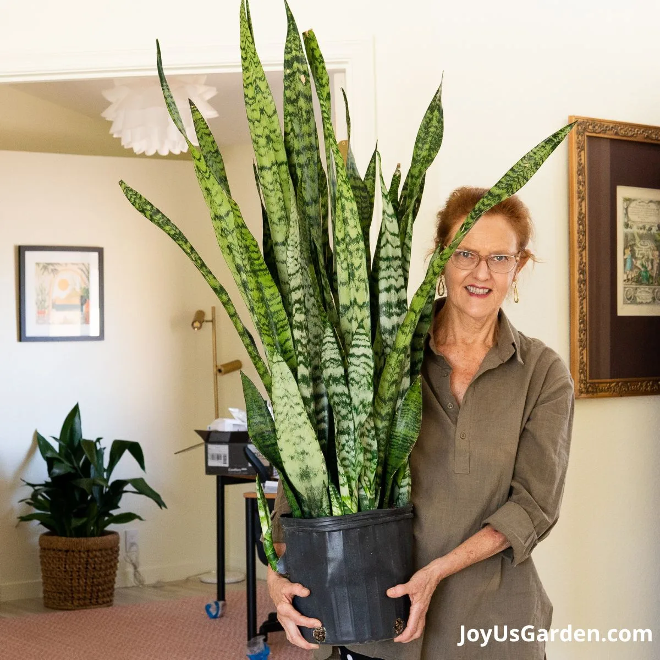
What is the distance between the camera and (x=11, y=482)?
528 centimetres

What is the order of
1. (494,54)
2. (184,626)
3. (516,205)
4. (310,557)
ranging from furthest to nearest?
(184,626) → (494,54) → (516,205) → (310,557)

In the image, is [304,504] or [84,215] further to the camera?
[84,215]

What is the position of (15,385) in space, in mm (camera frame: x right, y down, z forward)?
(-1934, 343, 5297)

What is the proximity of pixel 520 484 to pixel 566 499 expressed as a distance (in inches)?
40.4

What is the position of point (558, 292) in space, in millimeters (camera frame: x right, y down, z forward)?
(655, -108, 2469)

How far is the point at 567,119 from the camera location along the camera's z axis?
2469 mm

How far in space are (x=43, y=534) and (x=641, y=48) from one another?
4169 mm

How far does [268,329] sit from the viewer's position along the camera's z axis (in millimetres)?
1378

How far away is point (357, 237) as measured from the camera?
133cm

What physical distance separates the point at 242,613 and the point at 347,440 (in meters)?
3.68

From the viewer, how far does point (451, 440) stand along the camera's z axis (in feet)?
5.06

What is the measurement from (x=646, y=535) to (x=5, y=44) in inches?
94.0

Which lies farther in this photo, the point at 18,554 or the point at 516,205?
the point at 18,554

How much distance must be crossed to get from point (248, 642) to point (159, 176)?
3.04m

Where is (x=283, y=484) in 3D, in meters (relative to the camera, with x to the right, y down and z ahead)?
(-0.08, 0.25, 1.41)

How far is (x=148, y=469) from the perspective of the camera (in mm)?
5602

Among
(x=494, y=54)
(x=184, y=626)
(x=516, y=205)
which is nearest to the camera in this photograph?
(x=516, y=205)

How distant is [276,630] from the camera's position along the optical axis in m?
4.09

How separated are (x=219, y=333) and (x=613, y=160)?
3.66 metres

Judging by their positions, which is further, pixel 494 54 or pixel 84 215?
pixel 84 215

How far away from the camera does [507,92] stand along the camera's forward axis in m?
2.43

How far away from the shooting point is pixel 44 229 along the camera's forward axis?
17.6 feet
